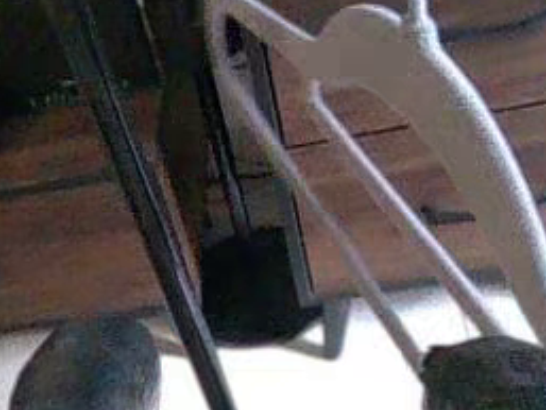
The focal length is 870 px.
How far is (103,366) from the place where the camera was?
0.077 meters

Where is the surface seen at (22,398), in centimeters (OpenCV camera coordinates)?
(-2.3, 1.8, 7.6)

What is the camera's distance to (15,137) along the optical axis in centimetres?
95.0

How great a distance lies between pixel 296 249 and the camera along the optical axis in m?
0.946

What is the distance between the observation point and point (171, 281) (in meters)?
0.630

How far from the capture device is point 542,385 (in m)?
0.077

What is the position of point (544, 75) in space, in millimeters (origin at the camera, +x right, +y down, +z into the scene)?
(240, -114, 802)

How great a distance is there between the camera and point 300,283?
0.977 metres

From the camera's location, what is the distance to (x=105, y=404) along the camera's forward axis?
0.241ft

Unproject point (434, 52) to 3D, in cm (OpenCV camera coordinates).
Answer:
(4.7, -4.5, 26.5)

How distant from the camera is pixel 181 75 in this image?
3.139ft

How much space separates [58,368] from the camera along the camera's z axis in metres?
0.076
